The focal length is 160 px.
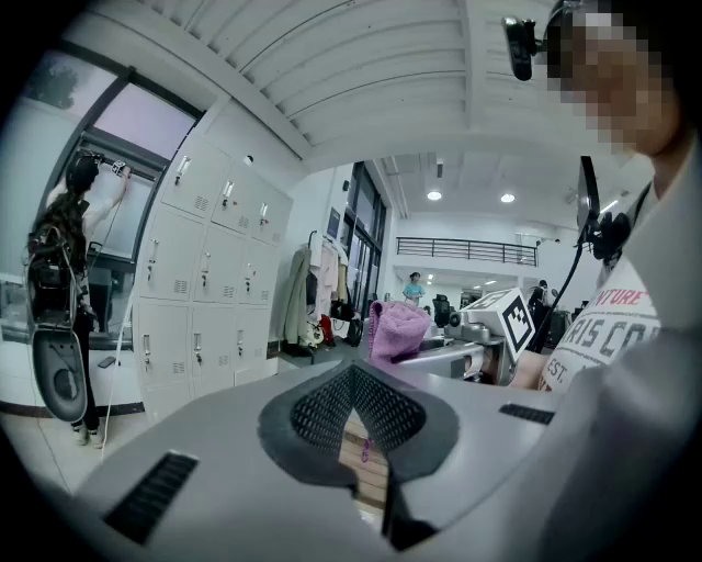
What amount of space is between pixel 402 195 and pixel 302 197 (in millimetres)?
4713

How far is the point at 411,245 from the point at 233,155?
6.57 m

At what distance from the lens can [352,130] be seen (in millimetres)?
1470

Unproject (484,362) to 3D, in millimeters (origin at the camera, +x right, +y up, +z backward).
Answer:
(154, -96, -150)

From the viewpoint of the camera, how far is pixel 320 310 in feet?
6.59

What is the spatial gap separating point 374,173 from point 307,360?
4.97 m

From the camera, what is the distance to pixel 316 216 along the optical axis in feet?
7.42

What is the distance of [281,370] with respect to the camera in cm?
172.2

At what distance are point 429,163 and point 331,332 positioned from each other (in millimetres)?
5142

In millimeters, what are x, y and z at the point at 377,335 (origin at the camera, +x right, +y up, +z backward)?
(24, -50, -146)

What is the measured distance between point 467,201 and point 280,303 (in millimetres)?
6693

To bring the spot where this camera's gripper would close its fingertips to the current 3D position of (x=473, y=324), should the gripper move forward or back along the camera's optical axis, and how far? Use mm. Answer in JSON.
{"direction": "forward", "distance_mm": 61}

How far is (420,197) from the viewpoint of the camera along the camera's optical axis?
215.94 inches

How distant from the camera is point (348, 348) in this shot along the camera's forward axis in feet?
8.31

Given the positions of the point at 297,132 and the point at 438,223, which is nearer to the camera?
the point at 297,132

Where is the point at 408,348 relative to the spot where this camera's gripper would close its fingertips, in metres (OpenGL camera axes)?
(0.050, -0.016, -0.046)

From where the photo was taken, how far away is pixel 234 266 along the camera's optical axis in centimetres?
92.1

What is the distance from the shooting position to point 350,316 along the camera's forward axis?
2.75 m

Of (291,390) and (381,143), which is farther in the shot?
(381,143)

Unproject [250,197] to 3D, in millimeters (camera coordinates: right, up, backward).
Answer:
(-678, 561, -945)

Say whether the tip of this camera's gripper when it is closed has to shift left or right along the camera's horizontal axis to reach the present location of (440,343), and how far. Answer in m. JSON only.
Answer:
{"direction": "right", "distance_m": 0.111}

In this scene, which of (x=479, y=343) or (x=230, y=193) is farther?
(x=230, y=193)

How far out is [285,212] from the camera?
1.25 meters

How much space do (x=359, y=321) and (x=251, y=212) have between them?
227.6 cm

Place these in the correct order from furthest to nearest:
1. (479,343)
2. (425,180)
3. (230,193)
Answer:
(425,180) > (230,193) > (479,343)

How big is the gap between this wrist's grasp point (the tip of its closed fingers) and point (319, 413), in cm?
4.9

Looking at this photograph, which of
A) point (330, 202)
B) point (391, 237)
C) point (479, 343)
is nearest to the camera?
point (479, 343)
